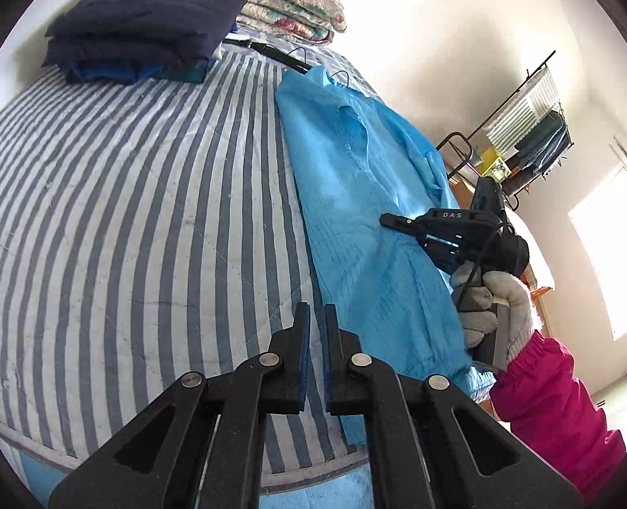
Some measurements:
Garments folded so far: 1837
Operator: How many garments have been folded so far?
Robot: So far, 1837 garments have been folded.
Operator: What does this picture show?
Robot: Your open gripper is over a bed with a striped cover, where a blue garment is laid out and a gloved hand is holding a black device.
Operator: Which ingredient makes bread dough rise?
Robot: Yeast.
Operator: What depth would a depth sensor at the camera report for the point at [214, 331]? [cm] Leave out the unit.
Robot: 18.1
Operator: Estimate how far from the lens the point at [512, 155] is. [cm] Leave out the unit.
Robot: 207.9
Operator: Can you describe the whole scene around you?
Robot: You are looking through a wide-angle lens at a bed with a grey and white striped cover, with a blue garment spread on it and folded fabric stacked at the far end. On the right, a person in a grey glove and a pink sleeve holds a black device. Behind them, clothes hang on a rack near a bright window.
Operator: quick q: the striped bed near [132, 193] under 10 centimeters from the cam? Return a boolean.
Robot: false
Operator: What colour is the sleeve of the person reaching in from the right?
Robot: The sleeve is bright pink.
